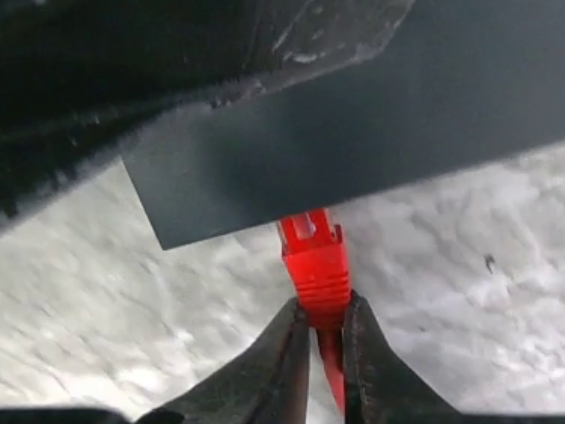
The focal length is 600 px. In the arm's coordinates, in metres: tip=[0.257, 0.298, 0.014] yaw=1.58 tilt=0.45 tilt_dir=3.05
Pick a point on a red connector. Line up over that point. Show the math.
Red connector: pixel (314, 249)
Spot straight below the gripper: (325, 303)
Error right in the image ≈ -0.002 m
Error up in the image ≈ 0.023 m
Image right, in the arm's axes = (cos(yaw), sin(yaw)) = (cos(1.58), sin(1.58)) = (-0.009, 1.000)
Image up, in the arm's axes = (-sin(yaw), cos(yaw)) = (-1.000, -0.009)
Move = error right × image right + error up × image up = -0.002 × (-0.009, 1.000) + 0.023 × (-1.000, -0.009) = (-0.023, -0.002) m
Target = tip + move = (0.257, 0.298) + (-0.023, -0.002) = (0.234, 0.296) m
Length of the move = √((-0.023)² + (-0.002)²) = 0.023 m
Lined up before moving (within 0.02 m)? 0.023 ≥ 0.02, so no
